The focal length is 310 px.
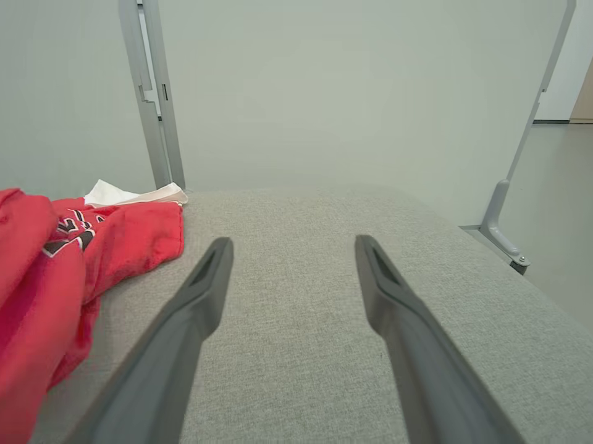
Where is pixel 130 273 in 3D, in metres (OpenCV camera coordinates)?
(-0.155, 0.048, 0.276)

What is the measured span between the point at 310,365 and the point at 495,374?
13.9cm

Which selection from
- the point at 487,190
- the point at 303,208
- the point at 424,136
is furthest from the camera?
the point at 487,190

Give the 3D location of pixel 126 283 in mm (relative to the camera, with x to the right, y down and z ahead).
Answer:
(-157, 57, 273)

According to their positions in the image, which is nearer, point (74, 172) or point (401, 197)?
point (401, 197)

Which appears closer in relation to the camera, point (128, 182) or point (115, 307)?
point (115, 307)

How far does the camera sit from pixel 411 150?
2.660 feet

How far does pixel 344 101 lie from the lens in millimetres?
719

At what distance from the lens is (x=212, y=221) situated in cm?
38.2

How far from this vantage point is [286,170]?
2.514 feet

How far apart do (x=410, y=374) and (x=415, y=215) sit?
15.74 inches

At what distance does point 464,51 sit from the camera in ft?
2.364

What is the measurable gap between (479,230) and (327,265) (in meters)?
0.877

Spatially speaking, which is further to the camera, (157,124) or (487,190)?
(487,190)

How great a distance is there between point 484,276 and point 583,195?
2.301 meters

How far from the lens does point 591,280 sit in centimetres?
127.5

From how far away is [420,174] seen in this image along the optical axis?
85.0 centimetres

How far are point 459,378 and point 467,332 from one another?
0.780 ft

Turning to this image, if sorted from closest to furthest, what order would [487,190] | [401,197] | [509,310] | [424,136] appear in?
[509,310] < [401,197] < [424,136] < [487,190]

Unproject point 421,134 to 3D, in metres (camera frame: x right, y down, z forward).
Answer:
(0.322, -0.227, 0.795)

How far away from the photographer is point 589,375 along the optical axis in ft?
0.766

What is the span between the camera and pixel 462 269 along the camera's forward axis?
33.7 cm

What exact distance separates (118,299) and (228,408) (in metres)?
0.138
